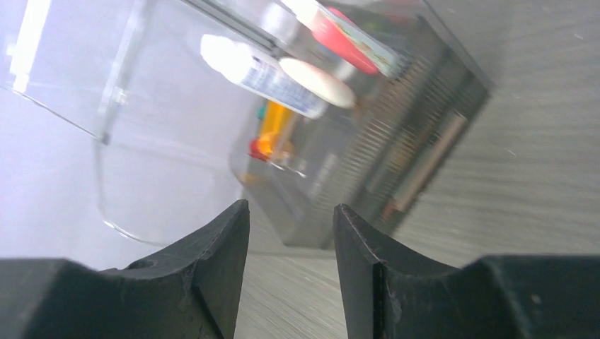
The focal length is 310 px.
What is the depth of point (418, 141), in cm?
32.4
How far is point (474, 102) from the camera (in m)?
0.335
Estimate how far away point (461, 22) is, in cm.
39.3
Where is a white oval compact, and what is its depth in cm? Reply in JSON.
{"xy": [307, 74], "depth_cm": 28.6}
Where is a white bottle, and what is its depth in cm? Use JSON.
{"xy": [246, 66], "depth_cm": 31.0}
